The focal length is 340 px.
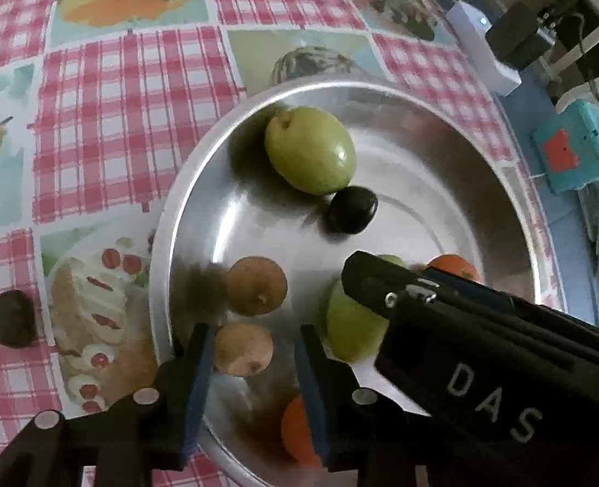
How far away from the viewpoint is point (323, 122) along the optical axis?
147 millimetres

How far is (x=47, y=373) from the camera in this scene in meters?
0.12

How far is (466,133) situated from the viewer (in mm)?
197

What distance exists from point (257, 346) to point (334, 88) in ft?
0.45

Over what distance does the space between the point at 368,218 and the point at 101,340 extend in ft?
0.47

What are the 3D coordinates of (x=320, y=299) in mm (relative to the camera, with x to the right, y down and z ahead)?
(11, 29, 172)

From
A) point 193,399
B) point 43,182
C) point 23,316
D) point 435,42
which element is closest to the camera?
point 193,399

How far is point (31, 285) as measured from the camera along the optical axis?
124 millimetres

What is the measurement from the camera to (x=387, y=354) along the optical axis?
2.68 inches

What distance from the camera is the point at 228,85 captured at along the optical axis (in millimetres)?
183

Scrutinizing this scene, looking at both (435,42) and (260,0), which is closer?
(260,0)

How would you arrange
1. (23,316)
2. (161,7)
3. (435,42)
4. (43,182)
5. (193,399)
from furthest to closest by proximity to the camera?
(435,42) → (161,7) → (43,182) → (23,316) → (193,399)

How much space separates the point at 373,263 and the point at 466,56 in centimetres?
30.2

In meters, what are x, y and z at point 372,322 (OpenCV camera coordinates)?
(0.033, 0.035, 0.146)

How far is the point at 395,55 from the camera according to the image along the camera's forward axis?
242mm

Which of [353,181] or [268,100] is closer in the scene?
[268,100]

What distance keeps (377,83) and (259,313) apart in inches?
5.71

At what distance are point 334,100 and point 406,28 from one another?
17.5 centimetres

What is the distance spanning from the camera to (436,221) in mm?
210

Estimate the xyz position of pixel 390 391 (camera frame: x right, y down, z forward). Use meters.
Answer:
(0.053, 0.082, 0.171)

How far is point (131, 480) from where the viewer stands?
4.3 cm

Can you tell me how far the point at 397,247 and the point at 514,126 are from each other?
0.752 ft

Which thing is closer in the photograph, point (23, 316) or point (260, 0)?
point (23, 316)
